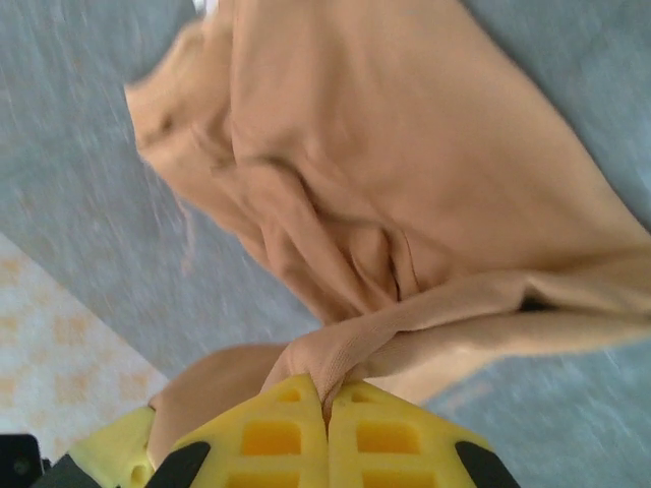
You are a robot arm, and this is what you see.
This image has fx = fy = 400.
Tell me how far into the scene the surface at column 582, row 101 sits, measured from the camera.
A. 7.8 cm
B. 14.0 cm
B. 14.0 cm
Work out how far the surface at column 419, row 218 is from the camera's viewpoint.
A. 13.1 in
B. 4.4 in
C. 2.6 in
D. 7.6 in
D. 7.6 in
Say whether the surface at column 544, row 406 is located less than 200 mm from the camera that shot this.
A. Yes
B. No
B. No
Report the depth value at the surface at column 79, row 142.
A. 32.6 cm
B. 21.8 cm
A. 32.6 cm
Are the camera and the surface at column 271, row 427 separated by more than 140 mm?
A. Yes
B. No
B. No
